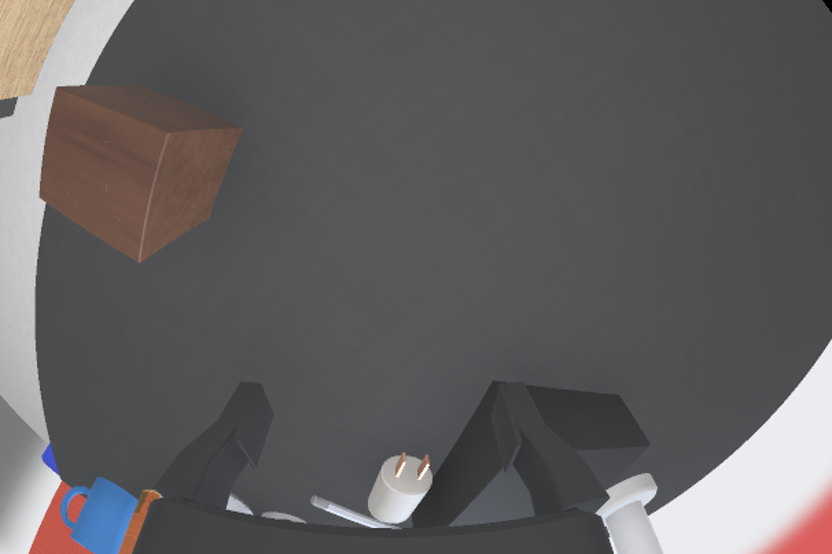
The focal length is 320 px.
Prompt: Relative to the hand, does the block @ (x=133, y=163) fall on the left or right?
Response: Left

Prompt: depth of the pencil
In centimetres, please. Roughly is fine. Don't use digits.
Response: Twenty-one centimetres

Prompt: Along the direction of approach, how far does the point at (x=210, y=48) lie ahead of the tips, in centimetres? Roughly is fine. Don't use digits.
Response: Two centimetres

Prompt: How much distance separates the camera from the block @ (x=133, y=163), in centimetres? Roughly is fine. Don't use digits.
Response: Five centimetres

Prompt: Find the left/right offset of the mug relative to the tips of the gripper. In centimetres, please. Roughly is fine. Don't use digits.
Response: Thirty-two centimetres to the left

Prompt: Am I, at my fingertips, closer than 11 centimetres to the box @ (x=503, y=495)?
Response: Yes

